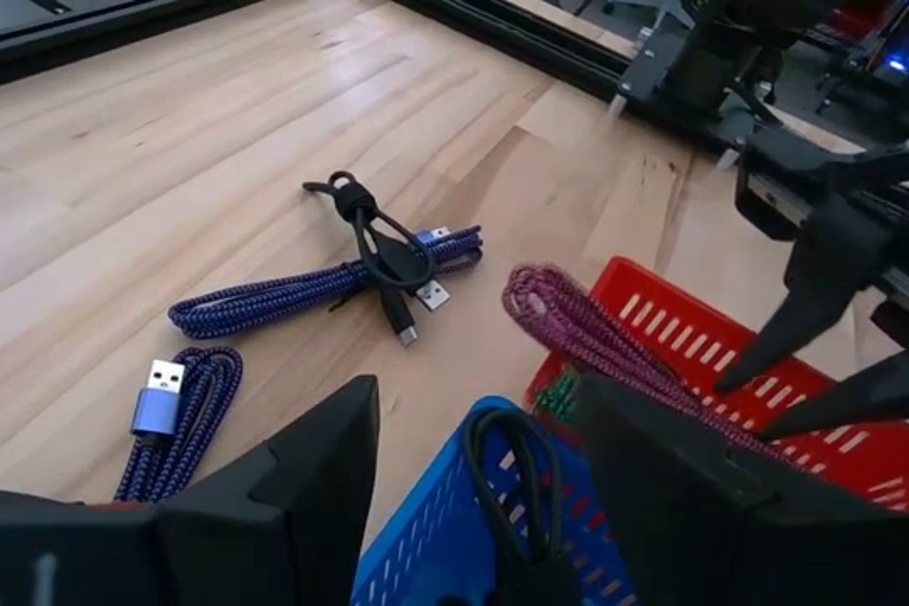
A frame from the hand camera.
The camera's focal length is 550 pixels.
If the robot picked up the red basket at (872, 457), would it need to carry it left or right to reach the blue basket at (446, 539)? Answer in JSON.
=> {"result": "left"}
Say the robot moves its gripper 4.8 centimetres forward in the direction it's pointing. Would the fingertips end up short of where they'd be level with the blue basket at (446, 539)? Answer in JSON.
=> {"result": true}
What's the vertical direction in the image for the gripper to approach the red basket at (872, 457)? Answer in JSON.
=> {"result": "down"}
